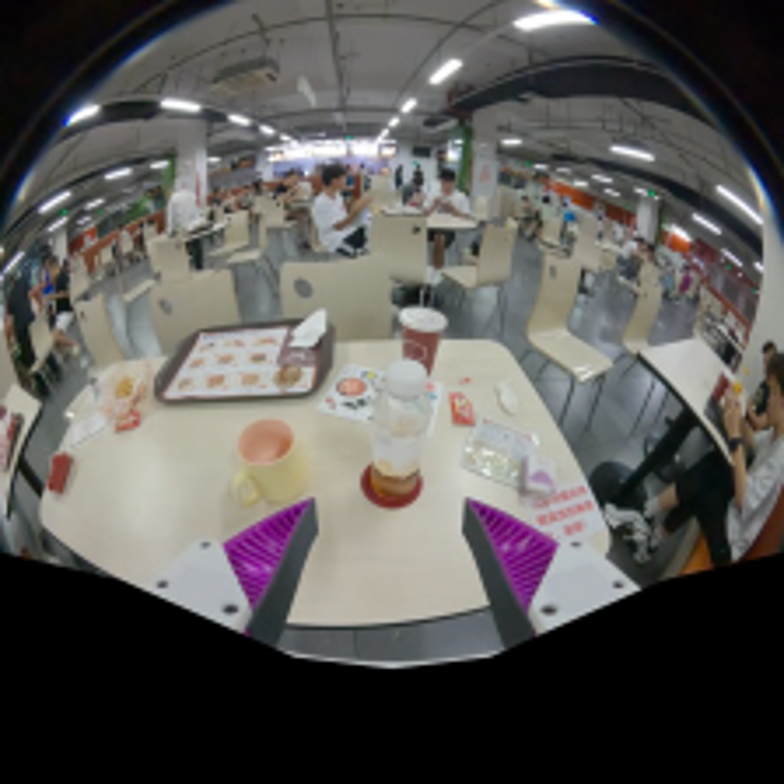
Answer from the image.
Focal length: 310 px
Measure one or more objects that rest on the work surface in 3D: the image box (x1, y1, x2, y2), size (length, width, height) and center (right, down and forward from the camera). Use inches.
yellow mug: [231, 420, 308, 508], [4.4, 3.8, 3.5], [-7.0, 4.1, 15.7] in

